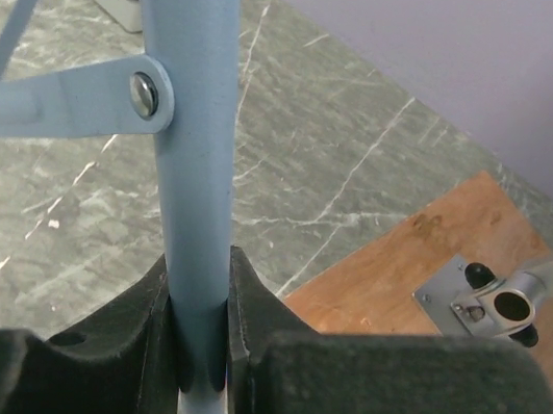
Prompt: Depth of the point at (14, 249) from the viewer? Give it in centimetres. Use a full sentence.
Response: Along the camera's viewing axis, the point at (14, 249) is 28.0 cm out.

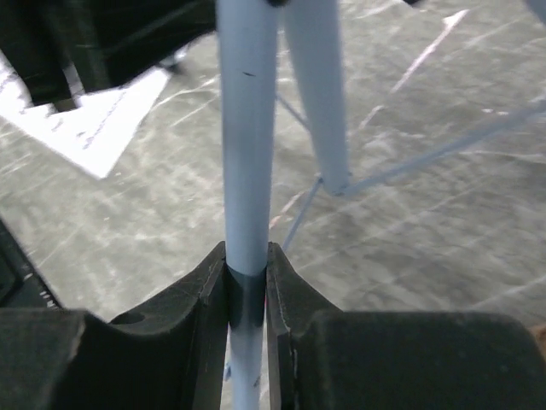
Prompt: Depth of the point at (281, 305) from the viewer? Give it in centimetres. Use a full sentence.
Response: Along the camera's viewing axis, the point at (281, 305) is 8.3 cm out.

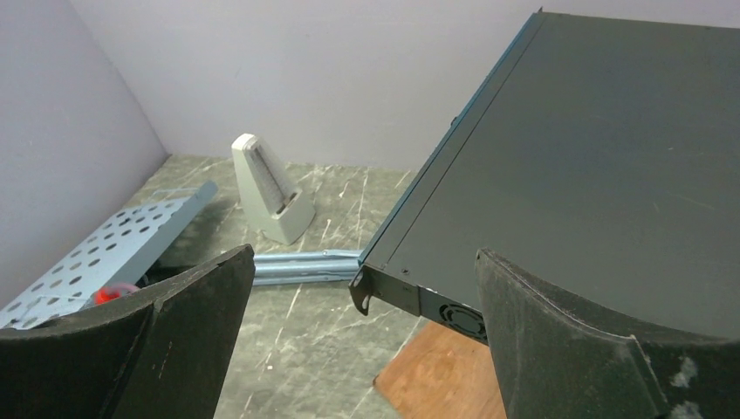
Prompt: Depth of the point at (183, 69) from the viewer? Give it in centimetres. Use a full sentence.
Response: Along the camera's viewing axis, the point at (183, 69) is 78.8 cm out.

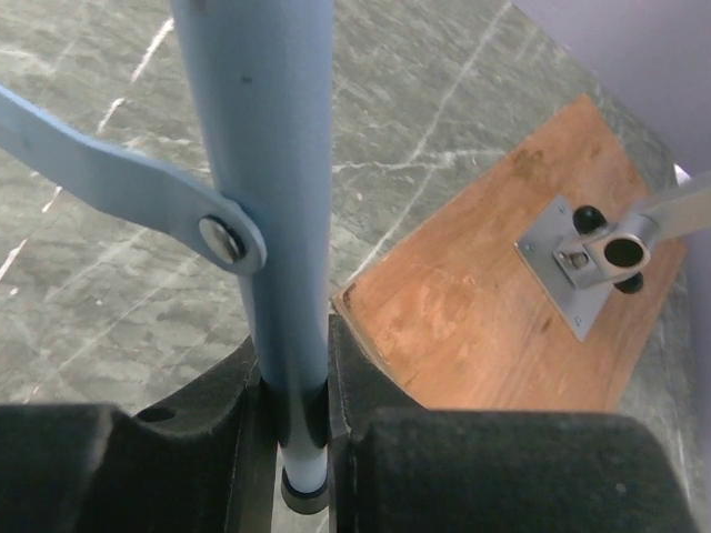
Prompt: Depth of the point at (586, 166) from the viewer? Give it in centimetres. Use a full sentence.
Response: Along the camera's viewing axis, the point at (586, 166) is 51.4 cm out.

